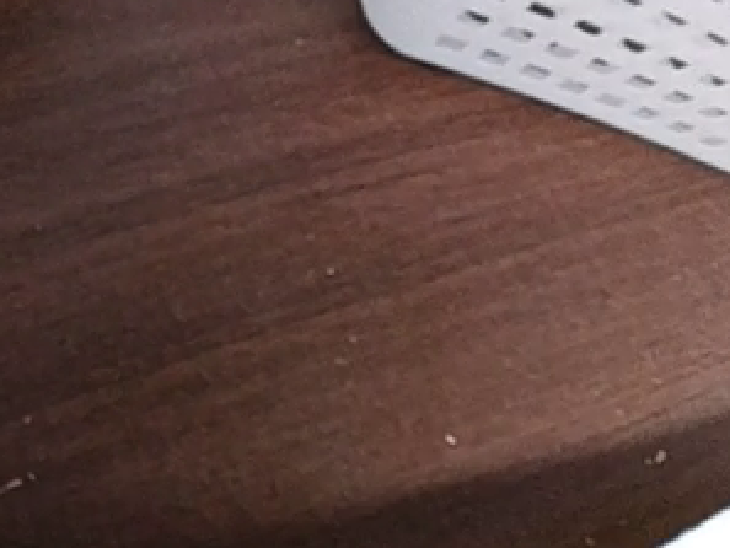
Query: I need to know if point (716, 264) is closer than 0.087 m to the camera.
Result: No
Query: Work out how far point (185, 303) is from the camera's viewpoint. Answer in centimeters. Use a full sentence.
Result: The distance between the lens and point (185, 303) is 16.6 cm.
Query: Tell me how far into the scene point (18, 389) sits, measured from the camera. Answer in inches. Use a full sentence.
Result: Measured from the camera, point (18, 389) is 5.9 in away.
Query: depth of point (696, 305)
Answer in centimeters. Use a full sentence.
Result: The camera is separated from point (696, 305) by 20.6 cm.
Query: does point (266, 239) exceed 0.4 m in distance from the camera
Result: No
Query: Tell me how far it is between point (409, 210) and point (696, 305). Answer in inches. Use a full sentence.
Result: The distance of point (409, 210) from point (696, 305) is about 3.2 in.
